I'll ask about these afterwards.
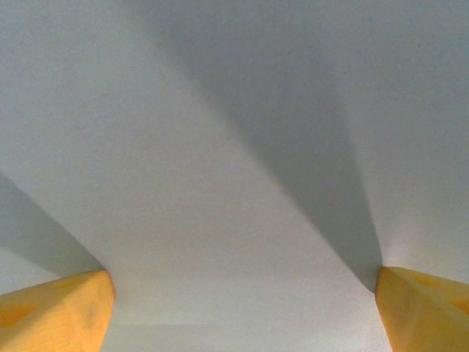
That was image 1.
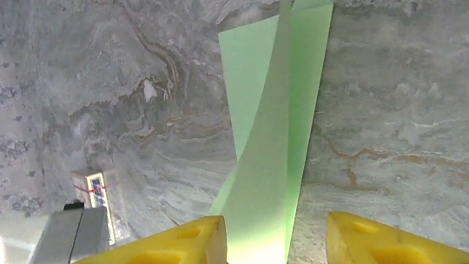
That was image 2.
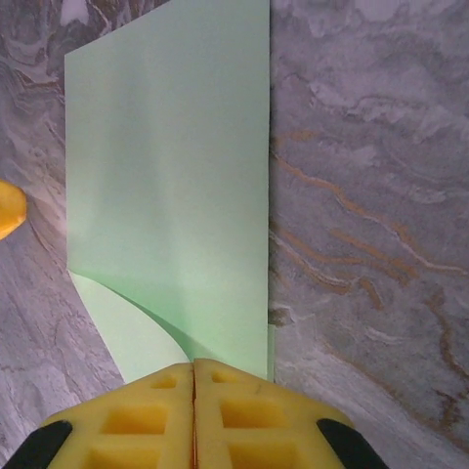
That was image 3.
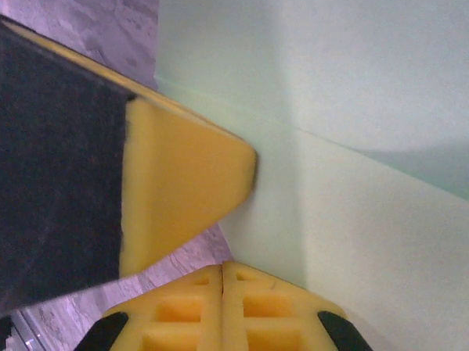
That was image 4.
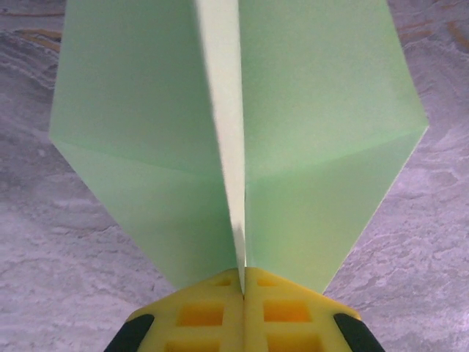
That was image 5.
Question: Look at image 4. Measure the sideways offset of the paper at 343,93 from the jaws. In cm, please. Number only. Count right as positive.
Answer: 2.6

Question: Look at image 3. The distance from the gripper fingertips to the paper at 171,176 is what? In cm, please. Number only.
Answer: 7.0

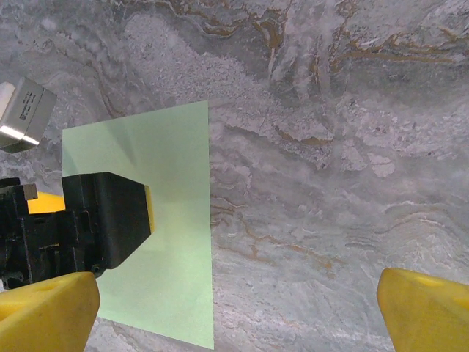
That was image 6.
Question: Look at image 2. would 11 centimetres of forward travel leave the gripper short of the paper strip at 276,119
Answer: Nope

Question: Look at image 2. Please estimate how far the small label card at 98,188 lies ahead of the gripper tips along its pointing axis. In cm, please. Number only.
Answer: 24.5

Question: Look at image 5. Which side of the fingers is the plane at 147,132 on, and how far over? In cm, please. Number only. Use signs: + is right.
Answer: -3.1

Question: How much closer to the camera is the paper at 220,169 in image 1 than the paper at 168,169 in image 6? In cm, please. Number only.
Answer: 16.9

